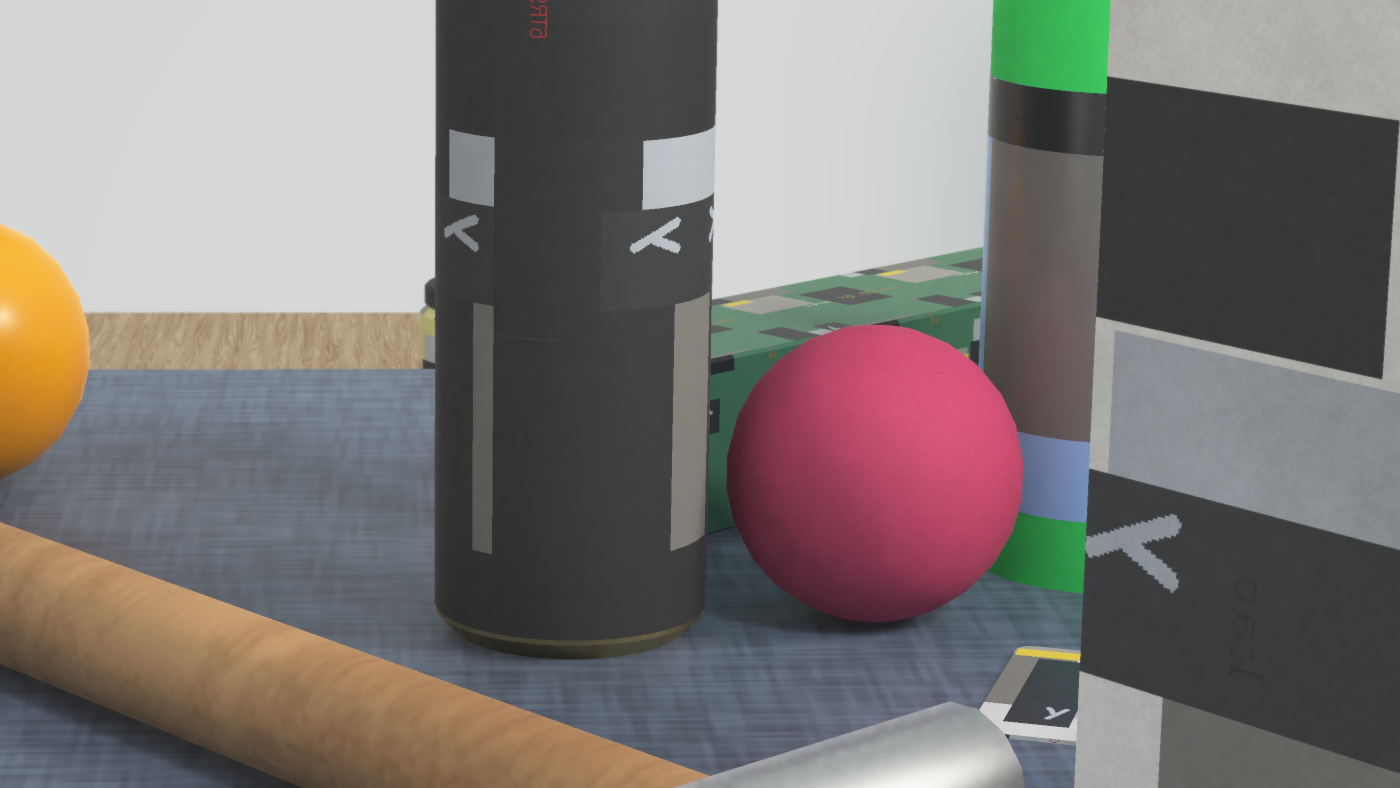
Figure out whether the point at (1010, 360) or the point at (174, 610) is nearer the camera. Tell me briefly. The point at (174, 610), it seems.
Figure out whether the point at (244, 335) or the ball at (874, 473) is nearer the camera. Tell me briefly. The ball at (874, 473), it seems.
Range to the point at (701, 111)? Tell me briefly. Looks like 638 mm.
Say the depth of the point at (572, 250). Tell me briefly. About 628 mm from the camera.
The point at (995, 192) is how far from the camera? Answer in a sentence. The point at (995, 192) sits about 700 mm away.
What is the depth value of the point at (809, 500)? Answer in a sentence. I'd estimate 650 mm.
